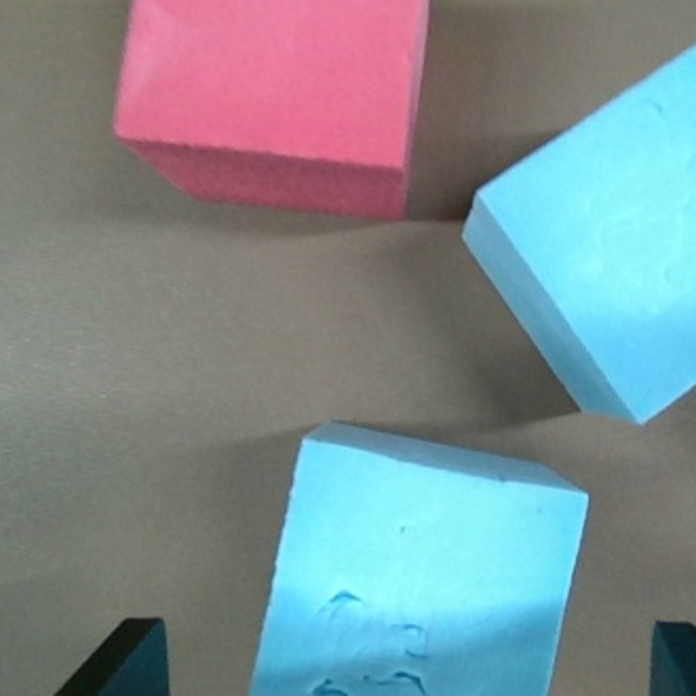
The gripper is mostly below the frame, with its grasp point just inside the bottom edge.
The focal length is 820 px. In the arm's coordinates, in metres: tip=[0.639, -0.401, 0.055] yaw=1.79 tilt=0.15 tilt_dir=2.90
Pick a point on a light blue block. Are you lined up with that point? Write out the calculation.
Light blue block: at (416, 595)
Spot straight below the gripper: (408, 668)
Error right in the image ~ 0.002 m
Error up in the image ~ 0.016 m
Image right, in the arm's axes = (cos(yaw), sin(yaw)) = (cos(1.79), sin(1.79)) = (-0.217, 0.976)
Image up, in the arm's axes = (-sin(yaw), cos(yaw)) = (-0.976, -0.217)
Move = error right * image right + error up * image up = 0.002 * (-0.217, 0.976) + 0.016 * (-0.976, -0.217) = (-0.016, -0.002) m
Goal = tip + move = (0.639, -0.401) + (-0.016, -0.002) = (0.623, -0.403) m
Distance to move = sqrt((-0.016)**2 + (-0.002)**2) = 0.016 m
Lined up (within 0.02 m)? 0.016 < 0.02, so yes
